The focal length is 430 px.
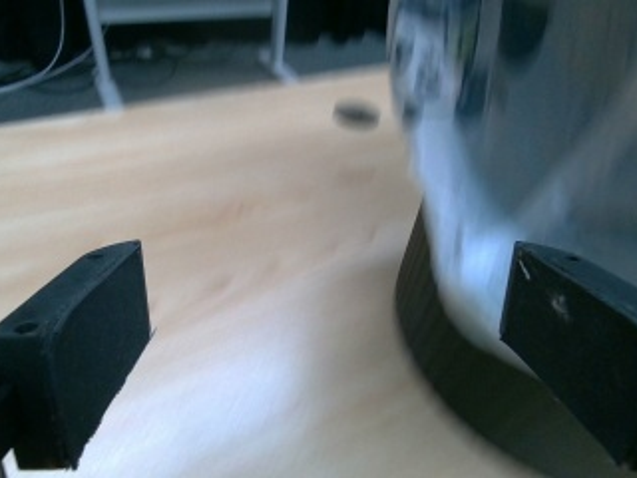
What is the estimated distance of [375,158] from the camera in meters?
0.402

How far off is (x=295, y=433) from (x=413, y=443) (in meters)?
0.060

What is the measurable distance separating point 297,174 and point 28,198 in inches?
8.19

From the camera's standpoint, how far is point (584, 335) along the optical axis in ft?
0.248

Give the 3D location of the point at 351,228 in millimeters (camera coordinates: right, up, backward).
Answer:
(24, 8, -330)

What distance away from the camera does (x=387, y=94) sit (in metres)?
0.497

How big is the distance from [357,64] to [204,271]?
201.3 centimetres

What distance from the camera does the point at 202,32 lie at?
191.5 centimetres

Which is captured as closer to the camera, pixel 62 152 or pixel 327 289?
pixel 327 289

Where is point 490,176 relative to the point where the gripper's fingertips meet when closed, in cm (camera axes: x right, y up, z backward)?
(5.8, 2.9, -3.7)

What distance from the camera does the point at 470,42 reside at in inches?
6.07

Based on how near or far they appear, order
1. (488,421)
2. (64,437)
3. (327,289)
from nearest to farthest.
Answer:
1. (64,437)
2. (488,421)
3. (327,289)

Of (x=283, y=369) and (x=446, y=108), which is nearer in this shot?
(x=446, y=108)

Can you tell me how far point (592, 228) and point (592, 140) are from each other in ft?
0.081

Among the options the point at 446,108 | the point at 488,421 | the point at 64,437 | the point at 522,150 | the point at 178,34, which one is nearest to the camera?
the point at 64,437

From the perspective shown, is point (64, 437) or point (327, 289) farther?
point (327, 289)

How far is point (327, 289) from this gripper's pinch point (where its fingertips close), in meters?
0.172

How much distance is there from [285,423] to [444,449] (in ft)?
0.267

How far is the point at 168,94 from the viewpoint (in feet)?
5.326

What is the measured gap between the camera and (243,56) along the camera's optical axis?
194.7 centimetres

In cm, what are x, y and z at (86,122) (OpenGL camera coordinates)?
(-21.2, 10.7, -37.8)

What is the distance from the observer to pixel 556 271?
81mm

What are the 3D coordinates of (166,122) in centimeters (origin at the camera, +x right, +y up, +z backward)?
(-14.3, 10.9, -39.4)

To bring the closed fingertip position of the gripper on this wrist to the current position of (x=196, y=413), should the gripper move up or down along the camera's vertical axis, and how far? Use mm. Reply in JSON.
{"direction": "down", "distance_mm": 80}

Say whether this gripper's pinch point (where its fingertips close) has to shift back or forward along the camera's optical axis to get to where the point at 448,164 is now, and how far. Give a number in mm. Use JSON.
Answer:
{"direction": "forward", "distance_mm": 41}

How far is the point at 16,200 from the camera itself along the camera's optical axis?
0.975ft

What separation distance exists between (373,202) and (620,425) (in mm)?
293
